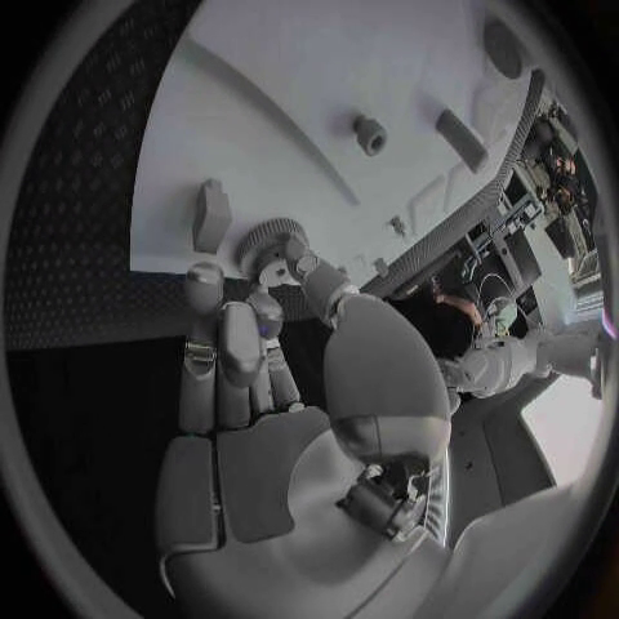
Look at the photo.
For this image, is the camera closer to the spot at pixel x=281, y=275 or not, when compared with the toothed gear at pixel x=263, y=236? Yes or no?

No

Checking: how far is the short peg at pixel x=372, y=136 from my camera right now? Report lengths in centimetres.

5.8 cm.

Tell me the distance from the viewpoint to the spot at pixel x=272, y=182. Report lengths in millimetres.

94 mm.

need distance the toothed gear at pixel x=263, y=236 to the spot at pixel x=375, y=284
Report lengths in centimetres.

About 40.7 cm, straight-line.

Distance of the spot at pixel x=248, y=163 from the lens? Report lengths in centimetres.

About 7.7 cm from the camera.

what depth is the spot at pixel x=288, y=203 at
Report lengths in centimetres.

That's 11.2 cm.

